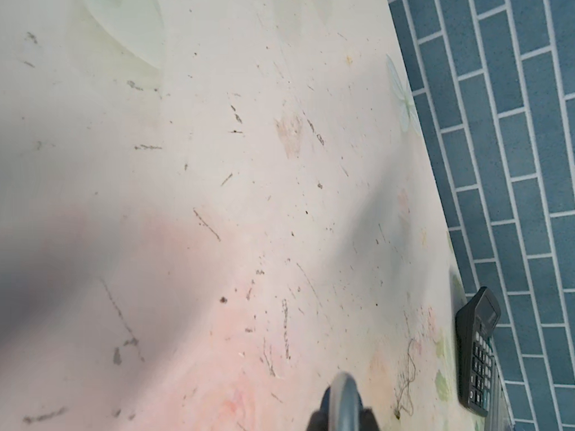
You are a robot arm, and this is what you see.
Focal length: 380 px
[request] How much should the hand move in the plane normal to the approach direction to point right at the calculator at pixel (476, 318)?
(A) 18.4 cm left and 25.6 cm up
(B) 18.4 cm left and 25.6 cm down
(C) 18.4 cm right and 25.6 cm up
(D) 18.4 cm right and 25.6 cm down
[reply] D
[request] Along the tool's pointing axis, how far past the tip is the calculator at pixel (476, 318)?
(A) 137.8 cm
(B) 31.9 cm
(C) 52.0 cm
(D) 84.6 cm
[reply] B
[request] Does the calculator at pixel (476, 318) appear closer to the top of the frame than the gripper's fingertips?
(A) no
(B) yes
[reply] B
